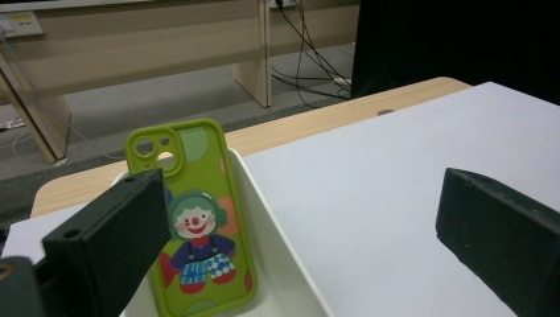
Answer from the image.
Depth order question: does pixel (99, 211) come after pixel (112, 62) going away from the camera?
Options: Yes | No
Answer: No
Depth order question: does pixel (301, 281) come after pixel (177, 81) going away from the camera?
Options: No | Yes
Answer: No
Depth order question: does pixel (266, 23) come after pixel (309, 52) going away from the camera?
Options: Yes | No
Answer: No
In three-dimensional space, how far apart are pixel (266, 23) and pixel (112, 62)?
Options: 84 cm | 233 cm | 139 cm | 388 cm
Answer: 84 cm
